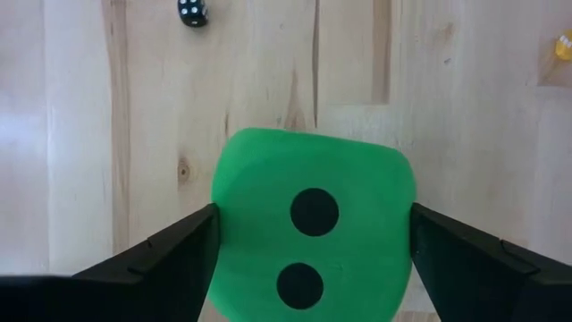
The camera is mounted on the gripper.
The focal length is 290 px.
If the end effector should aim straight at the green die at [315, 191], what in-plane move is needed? left 0.1 centimeters, up 1.2 centimeters
